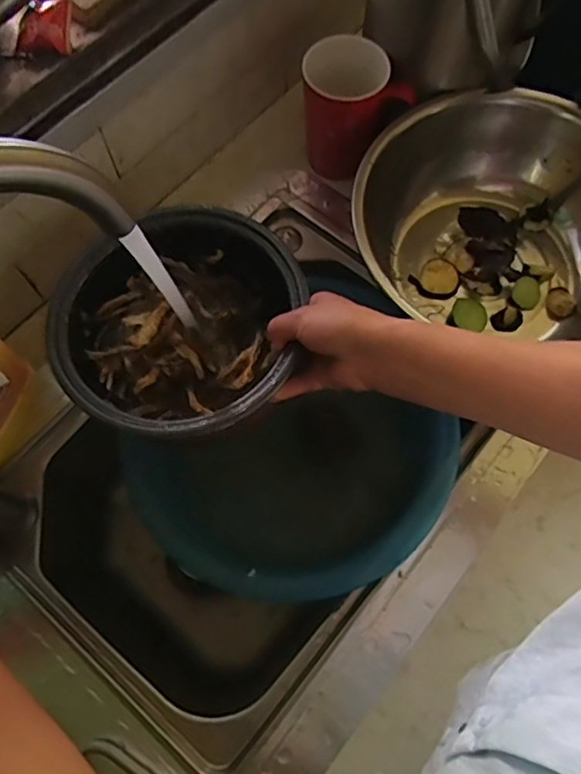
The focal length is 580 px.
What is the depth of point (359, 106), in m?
0.56
